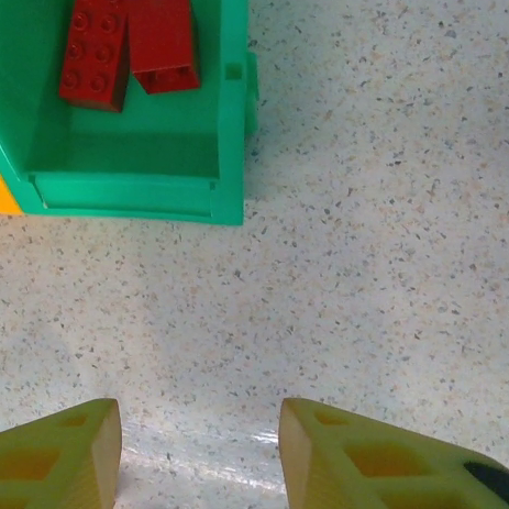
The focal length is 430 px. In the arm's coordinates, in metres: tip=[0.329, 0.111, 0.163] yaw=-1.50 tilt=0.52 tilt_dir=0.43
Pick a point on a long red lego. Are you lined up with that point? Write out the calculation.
Long red lego: pixel (161, 17)
Where the gripper would land: (252, 327)
Error right in the image ≈ -0.040 m
Error up in the image ≈ 0.158 m
Image right, in the arm's axes = (cos(yaw), sin(yaw)) = (cos(-1.50), sin(-1.50)) = (0.071, -0.997)
Image up, in the arm's axes = (-sin(yaw), cos(yaw)) = (0.997, 0.071)
Move = error right × image right + error up × image up = -0.040 × (0.071, -0.997) + 0.158 × (0.997, 0.071) = (0.155, 0.051) m
Target = tip + move = (0.329, 0.111) + (0.155, 0.051) = (0.484, 0.162) m
Distance to move = √(0.155² + 0.051²) = 0.163 m
Lined up (within 0.02 m)? 0.163 ≥ 0.02, so no
